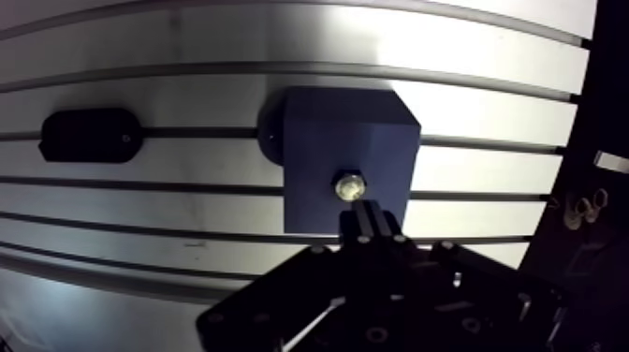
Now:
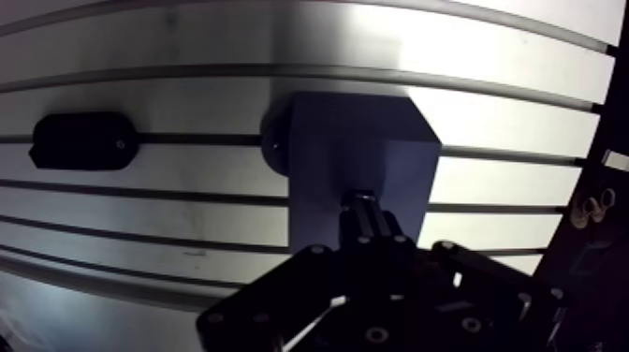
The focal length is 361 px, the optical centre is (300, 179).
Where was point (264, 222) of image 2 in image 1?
[261, 212]
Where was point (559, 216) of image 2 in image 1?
[543, 204]
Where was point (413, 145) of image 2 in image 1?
[395, 128]
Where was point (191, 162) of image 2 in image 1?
[192, 155]
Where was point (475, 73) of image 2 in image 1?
[455, 67]
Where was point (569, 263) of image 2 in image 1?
[563, 264]
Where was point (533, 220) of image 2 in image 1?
[518, 208]
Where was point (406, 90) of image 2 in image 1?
[390, 84]
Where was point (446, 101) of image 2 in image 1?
[429, 94]
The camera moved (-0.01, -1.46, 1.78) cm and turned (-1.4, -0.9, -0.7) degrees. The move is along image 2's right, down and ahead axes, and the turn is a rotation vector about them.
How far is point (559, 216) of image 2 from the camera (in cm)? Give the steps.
In image 1: (543, 204)
Lens distortion: too large to triangulate
Estimated depth ≈ 27.0 cm
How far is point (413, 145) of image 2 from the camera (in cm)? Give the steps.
In image 1: (395, 128)
Lens distortion: small
Corrected for the turn = (395, 128) rotated by (1.4, 0.9, 0.7) degrees = (402, 120)
Disparity in y = 120 - 145 = -25 px
Pixels from centre = 120 - 179 = -59 px
Depth = (focal length × move down - pixels from centre × move ahead) / disparity = (361 × (-1.46) - (-59) × 1.78) / (-25) = (-527.06 - (-105.02)) / (-25) = -422.04 / (-25) = 16.9 cm
